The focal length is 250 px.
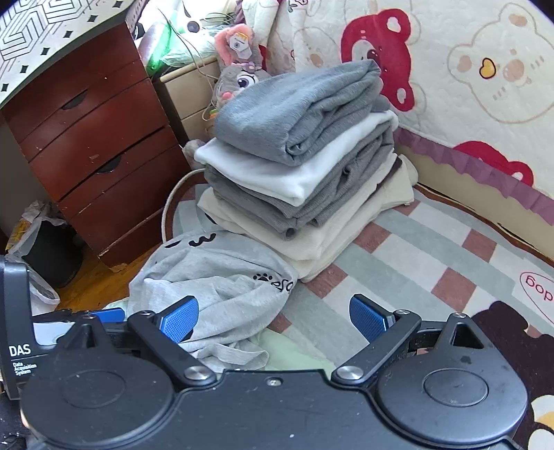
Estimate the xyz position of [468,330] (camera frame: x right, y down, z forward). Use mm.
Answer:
(72, 33, 72)

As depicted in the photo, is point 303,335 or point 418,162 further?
point 418,162

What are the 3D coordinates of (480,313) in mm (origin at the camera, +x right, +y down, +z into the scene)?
(343, 120, 315)

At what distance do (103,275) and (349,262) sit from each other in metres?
0.684

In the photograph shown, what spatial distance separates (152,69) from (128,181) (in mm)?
395

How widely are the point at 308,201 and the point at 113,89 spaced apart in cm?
50.2

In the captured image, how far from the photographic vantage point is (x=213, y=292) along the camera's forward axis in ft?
1.273

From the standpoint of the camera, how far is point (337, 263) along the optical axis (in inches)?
18.94

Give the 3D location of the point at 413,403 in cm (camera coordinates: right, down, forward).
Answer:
(3.1, 3.6, 4.3)

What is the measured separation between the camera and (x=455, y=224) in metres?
0.455

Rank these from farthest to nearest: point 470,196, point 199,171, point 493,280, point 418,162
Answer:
point 199,171 > point 418,162 > point 470,196 > point 493,280

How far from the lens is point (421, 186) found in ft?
1.835

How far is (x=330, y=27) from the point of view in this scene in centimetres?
47.5

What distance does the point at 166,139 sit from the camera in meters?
0.567

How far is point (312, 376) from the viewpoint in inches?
2.24

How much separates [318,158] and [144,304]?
1.271 feet

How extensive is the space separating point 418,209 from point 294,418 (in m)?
0.576

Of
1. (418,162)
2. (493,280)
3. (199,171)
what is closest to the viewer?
(493,280)

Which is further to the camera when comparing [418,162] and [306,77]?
[418,162]

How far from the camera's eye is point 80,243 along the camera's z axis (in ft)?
2.416

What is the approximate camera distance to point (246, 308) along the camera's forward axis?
372 mm

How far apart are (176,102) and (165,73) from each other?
117 mm

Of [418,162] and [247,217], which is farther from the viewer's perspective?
[418,162]
